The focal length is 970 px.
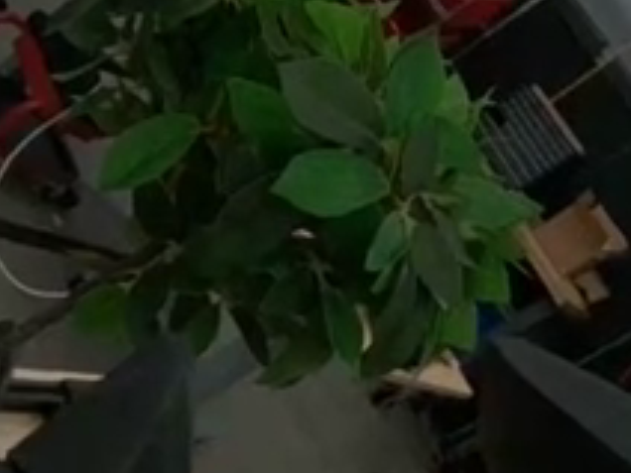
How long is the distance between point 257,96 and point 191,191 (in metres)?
0.06

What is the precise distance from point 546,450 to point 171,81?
0.33 meters

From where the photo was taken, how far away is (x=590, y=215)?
4.70 metres

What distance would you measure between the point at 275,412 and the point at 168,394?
3471mm

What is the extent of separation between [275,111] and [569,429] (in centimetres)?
27.3

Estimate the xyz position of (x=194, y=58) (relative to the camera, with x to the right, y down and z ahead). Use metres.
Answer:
(-0.049, -0.072, 0.385)

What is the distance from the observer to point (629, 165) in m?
4.79

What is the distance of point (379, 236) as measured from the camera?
344mm

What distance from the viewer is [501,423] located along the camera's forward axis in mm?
98

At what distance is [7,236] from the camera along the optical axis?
8.795 feet

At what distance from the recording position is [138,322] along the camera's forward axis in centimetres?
40.9

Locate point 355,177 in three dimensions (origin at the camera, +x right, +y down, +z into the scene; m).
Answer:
(0.014, -0.021, 0.345)

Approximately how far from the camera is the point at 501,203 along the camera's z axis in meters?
0.41

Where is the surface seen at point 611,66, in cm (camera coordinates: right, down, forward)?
(149.0, -86.2, 497.5)

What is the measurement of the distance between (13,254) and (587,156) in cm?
317.0

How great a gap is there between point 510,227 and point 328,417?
11.574 ft

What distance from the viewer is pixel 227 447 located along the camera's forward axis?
9.991 ft

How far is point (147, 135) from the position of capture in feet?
1.23
